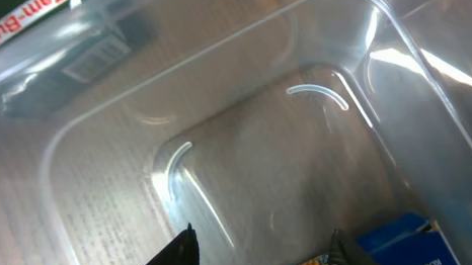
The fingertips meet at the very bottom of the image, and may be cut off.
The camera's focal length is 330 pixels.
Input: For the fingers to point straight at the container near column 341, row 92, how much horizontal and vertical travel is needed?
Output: 3.9 centimeters right and 2.2 centimeters up to line up with the container.
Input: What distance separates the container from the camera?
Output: Around 16.5 centimeters.
